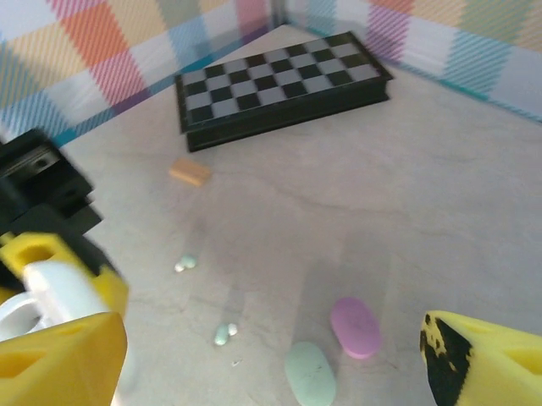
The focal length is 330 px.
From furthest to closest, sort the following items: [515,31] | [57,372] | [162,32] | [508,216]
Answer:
[162,32] > [515,31] > [508,216] > [57,372]

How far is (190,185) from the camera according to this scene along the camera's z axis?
0.506 metres

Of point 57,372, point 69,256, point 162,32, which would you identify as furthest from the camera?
point 162,32

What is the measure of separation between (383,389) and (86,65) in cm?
69.8

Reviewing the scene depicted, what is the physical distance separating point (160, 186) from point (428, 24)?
1.730 ft

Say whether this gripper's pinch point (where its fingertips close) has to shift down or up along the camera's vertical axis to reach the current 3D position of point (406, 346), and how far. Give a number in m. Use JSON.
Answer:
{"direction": "down", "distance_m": 0.109}

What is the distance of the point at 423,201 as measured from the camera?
43.6 centimetres

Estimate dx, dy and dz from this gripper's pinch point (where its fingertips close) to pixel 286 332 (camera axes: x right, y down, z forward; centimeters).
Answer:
(2.0, 10.3, 26.4)

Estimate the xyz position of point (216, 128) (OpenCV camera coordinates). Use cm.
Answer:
(-8.1, -12.1, 53.0)

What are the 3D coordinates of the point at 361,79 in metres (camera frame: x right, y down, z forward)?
(0.155, -0.205, 0.547)

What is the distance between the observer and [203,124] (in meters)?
0.527

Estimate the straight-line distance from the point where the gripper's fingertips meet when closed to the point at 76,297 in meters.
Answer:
0.068

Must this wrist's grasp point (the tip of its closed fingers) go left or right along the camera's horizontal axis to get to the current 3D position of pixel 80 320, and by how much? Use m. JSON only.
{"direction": "left", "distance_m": 0.049}

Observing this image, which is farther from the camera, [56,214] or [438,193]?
[438,193]

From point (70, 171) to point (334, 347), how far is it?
0.961 feet

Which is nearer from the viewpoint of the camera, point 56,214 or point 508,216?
point 56,214

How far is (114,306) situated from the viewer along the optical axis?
0.467ft

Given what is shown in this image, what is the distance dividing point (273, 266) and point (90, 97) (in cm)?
52.5

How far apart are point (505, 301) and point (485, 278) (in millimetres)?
28

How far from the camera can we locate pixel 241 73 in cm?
60.3

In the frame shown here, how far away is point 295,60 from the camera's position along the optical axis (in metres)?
0.607

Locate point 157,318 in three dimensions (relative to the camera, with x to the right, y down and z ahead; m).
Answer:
(-0.128, 0.133, 0.386)

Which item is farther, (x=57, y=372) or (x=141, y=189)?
(x=141, y=189)

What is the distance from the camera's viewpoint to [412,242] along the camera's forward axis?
0.403 meters

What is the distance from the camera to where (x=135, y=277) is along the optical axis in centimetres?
42.3

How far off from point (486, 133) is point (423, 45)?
212 millimetres

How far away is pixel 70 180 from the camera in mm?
168
